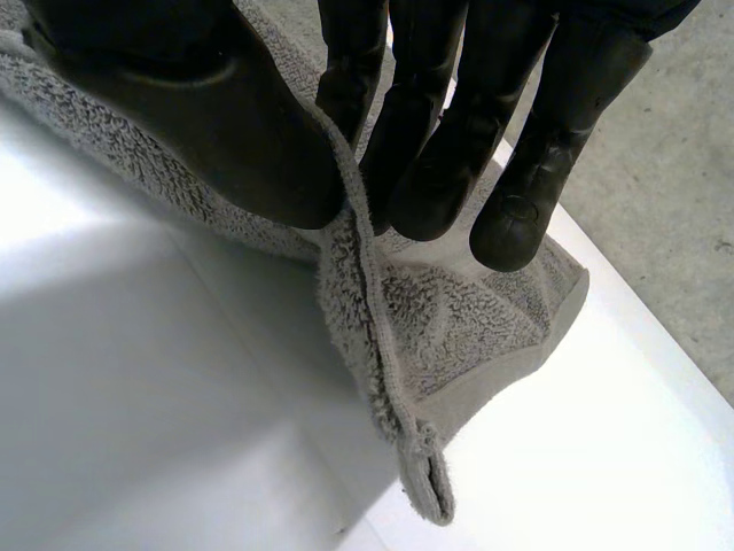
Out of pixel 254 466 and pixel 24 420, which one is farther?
pixel 254 466

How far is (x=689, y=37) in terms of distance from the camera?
0.483 meters

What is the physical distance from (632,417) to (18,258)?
0.368 meters

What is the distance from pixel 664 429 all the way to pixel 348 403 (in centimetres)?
31.7

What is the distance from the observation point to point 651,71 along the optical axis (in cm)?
50.7

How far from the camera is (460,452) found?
7.39 inches

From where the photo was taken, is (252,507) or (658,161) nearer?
(252,507)

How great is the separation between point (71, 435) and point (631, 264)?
0.620m

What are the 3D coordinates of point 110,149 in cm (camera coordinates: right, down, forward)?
(-8.2, -4.0, 14.5)

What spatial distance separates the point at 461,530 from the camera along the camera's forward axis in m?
0.164

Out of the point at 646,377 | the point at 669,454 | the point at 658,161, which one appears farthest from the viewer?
the point at 658,161

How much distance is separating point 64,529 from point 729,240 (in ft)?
2.105

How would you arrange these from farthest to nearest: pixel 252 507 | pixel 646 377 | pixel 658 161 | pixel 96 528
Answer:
pixel 658 161 → pixel 646 377 → pixel 252 507 → pixel 96 528

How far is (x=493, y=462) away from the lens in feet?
0.647

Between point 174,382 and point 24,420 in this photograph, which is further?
point 174,382

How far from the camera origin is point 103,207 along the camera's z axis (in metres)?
0.144

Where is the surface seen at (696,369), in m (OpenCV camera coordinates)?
(0.408, 0.119, 0.547)

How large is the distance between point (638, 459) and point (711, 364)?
1.191ft

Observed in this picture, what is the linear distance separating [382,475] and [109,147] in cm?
14.2

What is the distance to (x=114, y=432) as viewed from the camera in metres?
0.112

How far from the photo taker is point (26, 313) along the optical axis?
0.115 metres

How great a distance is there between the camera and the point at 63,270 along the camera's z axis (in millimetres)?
126

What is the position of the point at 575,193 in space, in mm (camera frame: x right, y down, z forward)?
(275, -101, 582)
